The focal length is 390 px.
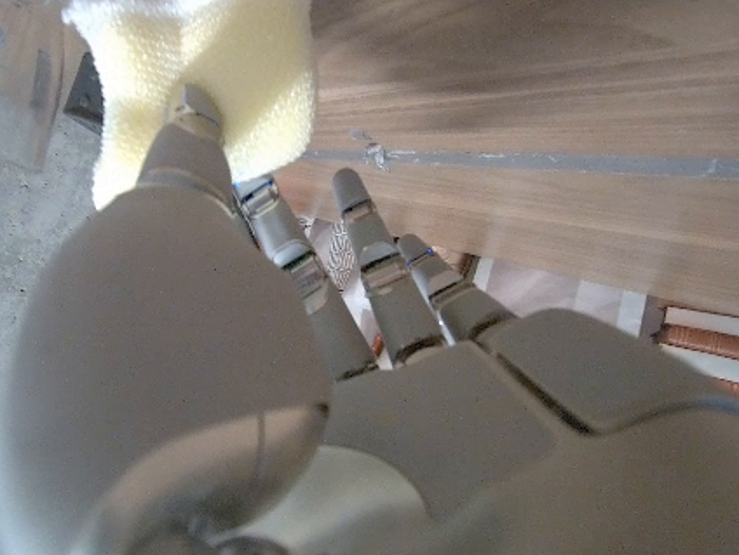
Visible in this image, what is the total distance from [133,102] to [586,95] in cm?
17.0

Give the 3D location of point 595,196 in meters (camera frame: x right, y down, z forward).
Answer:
(0.129, -0.044, 0.253)

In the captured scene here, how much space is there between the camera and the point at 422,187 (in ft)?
1.137

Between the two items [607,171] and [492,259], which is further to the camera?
[492,259]

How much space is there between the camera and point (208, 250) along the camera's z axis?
0.189ft

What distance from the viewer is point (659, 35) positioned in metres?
0.136

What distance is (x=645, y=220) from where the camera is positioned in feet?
0.867

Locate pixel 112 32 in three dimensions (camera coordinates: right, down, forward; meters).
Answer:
(-0.076, -0.066, 0.103)

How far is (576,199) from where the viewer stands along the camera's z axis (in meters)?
0.267

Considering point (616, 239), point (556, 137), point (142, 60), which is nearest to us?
point (142, 60)

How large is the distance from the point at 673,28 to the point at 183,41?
14.6 centimetres

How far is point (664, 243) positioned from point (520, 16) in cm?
21.1

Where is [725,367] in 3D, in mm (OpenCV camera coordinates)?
(292, 69, 381)

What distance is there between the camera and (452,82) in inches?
7.43

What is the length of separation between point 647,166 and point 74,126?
2.709 feet

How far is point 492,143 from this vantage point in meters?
0.232

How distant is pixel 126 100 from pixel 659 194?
9.88 inches

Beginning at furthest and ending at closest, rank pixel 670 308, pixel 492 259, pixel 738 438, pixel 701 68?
pixel 492 259
pixel 670 308
pixel 701 68
pixel 738 438

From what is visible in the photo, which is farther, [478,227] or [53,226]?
[53,226]

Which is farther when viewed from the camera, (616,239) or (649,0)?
(616,239)

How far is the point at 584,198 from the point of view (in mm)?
261

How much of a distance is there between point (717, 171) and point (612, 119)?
5.2cm

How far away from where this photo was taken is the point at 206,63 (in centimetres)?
11.2
